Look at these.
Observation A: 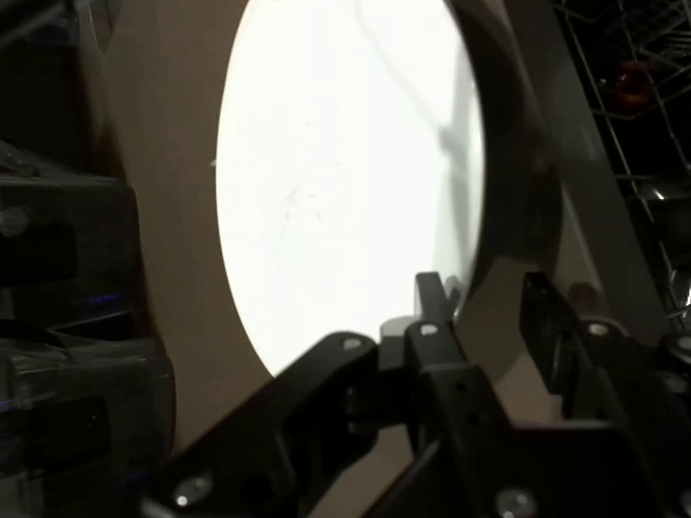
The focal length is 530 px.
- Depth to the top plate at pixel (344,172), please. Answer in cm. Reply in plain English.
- That's 23.7cm.
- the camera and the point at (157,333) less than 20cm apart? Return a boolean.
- false
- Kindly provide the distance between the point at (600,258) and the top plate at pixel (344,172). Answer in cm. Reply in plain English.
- I get 11.4cm.
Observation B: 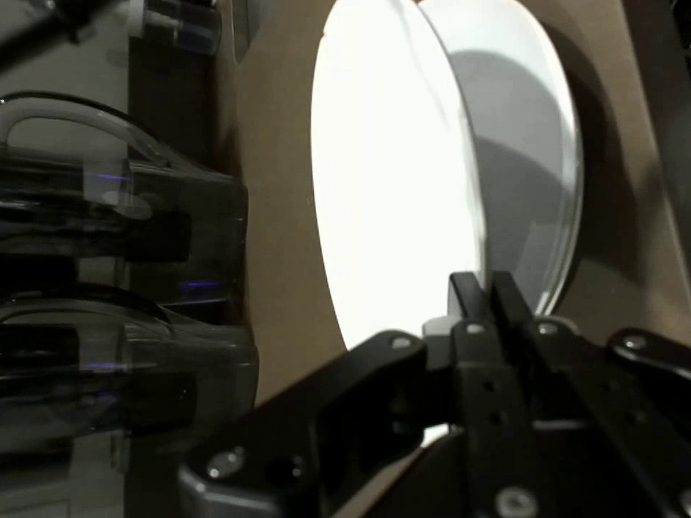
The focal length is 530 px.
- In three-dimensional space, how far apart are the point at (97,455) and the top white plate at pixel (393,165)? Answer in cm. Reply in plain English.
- It comes to 44.5cm.
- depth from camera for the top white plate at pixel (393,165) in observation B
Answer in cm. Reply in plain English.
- It's 26.0cm away.
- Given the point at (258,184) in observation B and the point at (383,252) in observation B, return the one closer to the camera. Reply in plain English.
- The point at (383,252) in observation B, I think.
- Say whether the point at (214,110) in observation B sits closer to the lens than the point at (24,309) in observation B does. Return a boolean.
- false
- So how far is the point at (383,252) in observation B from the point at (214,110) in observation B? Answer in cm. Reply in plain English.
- 56.3cm
